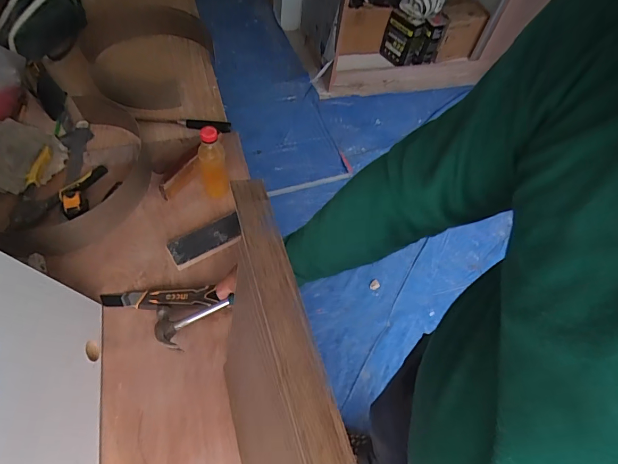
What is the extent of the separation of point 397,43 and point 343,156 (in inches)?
26.42

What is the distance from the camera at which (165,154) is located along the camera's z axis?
943mm

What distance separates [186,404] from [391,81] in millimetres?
1819

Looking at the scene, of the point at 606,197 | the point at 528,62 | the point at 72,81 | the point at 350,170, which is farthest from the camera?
the point at 350,170

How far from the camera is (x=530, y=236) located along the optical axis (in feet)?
0.717

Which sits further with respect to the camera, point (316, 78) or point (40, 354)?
point (316, 78)

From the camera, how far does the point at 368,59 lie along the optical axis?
1.965 meters

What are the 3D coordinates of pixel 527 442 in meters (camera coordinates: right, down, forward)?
(0.117, 0.113, 0.209)

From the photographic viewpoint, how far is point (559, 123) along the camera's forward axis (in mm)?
205

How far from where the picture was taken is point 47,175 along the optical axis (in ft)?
2.746

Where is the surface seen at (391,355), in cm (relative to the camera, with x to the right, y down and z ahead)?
(27.7, 41.6, 131.5)

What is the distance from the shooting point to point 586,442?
184 mm

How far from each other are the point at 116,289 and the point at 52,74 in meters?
0.710

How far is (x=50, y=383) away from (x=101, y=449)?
0.122 metres

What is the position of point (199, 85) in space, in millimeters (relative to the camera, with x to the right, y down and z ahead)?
(-282, -377, 1004)

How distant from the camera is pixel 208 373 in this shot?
2.154 ft

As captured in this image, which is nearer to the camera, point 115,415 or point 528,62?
point 528,62

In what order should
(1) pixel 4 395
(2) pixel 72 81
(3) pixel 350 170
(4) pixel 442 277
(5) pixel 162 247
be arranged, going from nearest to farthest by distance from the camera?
(1) pixel 4 395
(5) pixel 162 247
(2) pixel 72 81
(4) pixel 442 277
(3) pixel 350 170

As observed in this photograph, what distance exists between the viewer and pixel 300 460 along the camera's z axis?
22.1 cm

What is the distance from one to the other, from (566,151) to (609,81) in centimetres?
3.4

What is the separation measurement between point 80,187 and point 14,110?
0.321 metres

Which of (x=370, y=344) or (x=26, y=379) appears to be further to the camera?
(x=370, y=344)

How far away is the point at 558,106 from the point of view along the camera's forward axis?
0.672 ft
